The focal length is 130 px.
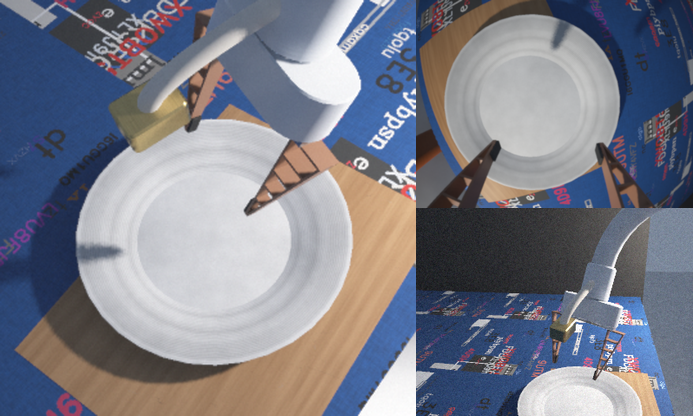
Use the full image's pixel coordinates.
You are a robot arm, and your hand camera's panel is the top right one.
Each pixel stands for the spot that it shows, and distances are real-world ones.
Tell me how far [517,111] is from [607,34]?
16.4 cm

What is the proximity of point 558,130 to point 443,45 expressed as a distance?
21.5 centimetres

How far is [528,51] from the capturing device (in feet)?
0.497

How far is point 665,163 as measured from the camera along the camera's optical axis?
8.57 inches

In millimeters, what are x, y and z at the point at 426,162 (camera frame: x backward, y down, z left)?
(-236, 169, 379)

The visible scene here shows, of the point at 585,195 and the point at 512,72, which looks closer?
the point at 512,72

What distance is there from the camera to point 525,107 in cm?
16.2

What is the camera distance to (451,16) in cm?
13.4

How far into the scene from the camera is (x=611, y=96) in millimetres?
159

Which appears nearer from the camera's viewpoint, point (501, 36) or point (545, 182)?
point (501, 36)

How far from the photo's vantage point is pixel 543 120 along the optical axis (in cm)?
16.7

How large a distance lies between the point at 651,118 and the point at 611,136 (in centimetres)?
9.9

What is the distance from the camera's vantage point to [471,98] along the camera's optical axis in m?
0.149

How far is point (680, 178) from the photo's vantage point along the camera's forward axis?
24.7 cm

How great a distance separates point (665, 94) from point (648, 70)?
65 mm

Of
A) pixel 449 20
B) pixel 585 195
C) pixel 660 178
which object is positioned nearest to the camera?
pixel 449 20

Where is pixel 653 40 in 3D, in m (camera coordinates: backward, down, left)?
(-0.174, -0.115, -0.176)
